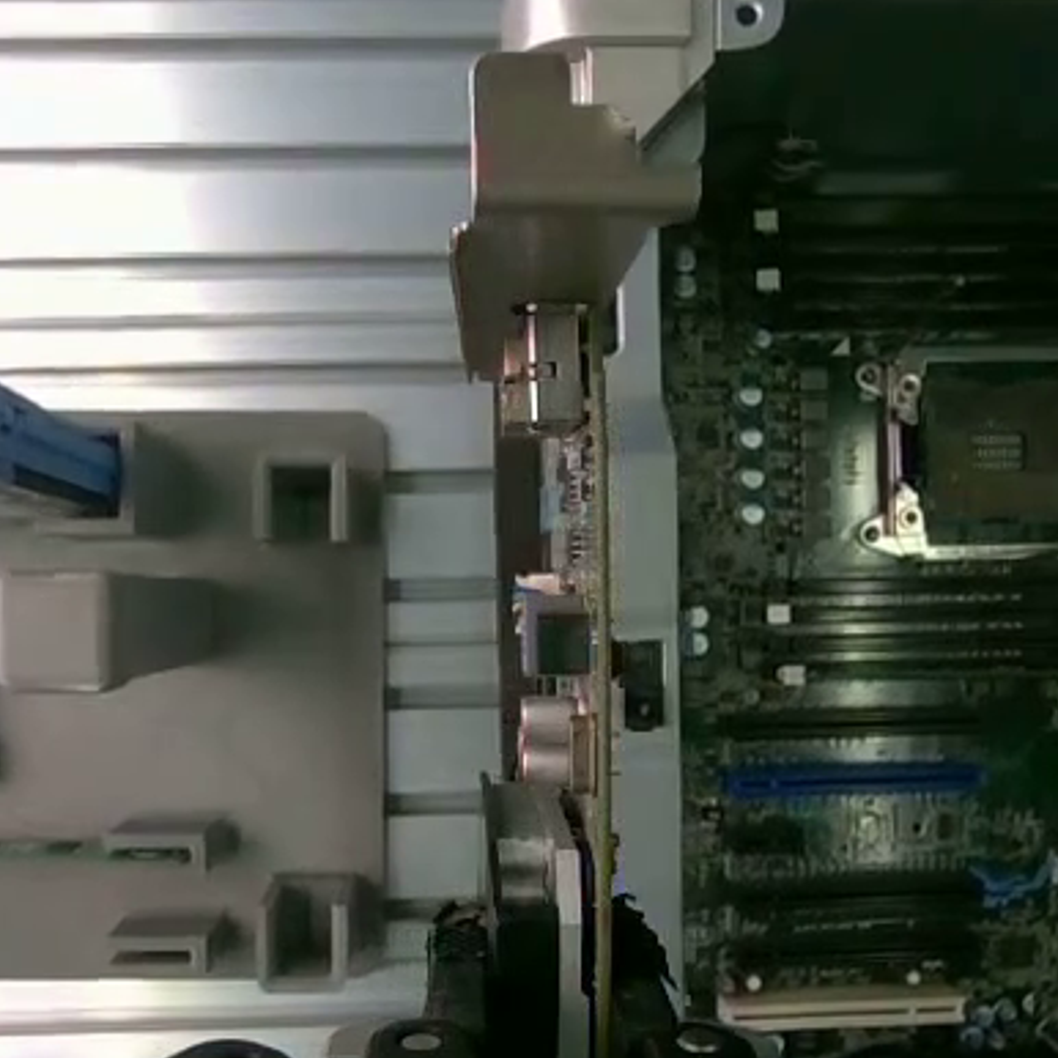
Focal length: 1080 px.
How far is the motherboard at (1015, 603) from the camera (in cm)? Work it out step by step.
True span ≈ 30.5 cm
Endpoints: (1015, 198), (1015, 1042)
Apparent span = 1042 - 198 = 844 px
Distance from the camera = focal length × true span / apparent span = 1080 × 30.5 / 844 = 39.0 cm
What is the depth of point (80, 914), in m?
0.393
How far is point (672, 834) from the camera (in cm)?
23.6
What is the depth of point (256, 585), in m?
0.394
